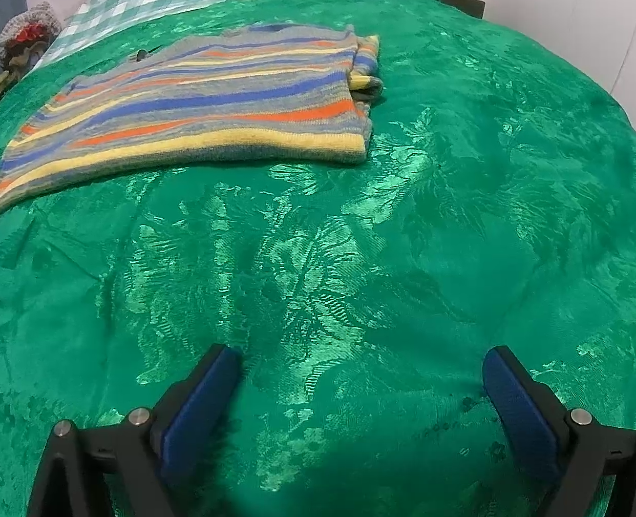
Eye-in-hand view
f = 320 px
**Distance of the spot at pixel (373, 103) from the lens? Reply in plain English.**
The distance between the lens and the spot at pixel (373, 103) is 179 millimeters.

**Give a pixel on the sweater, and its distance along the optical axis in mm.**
(190, 115), 158 millimeters

